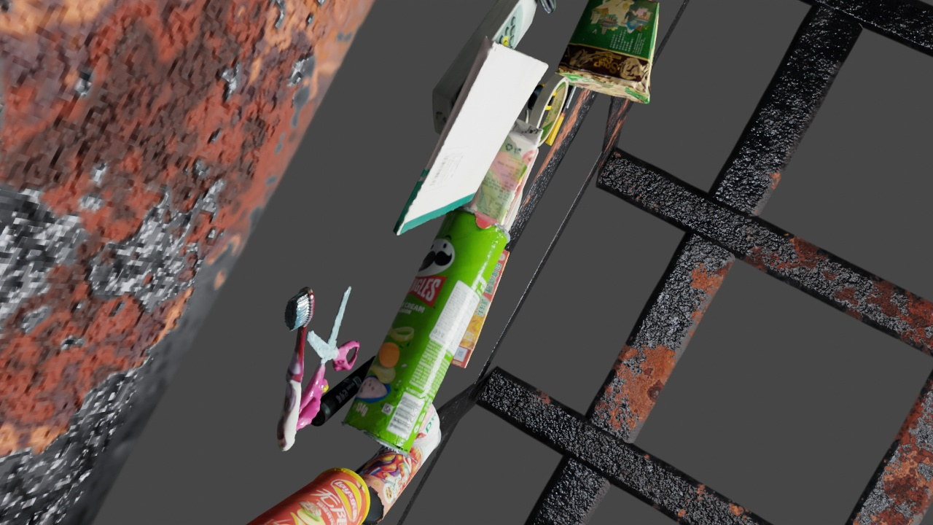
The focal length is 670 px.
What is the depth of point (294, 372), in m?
0.473
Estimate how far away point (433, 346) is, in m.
0.606
